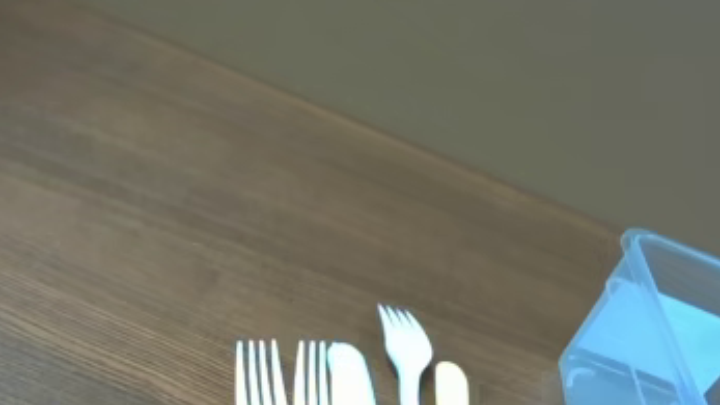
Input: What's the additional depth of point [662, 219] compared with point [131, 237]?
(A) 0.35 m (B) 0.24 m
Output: B
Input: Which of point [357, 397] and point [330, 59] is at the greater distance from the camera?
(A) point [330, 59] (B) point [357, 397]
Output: A
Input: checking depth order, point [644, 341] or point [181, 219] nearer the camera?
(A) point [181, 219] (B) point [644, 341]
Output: B
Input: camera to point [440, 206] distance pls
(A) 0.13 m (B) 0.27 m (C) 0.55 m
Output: C
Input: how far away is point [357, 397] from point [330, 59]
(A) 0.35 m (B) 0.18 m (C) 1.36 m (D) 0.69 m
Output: A
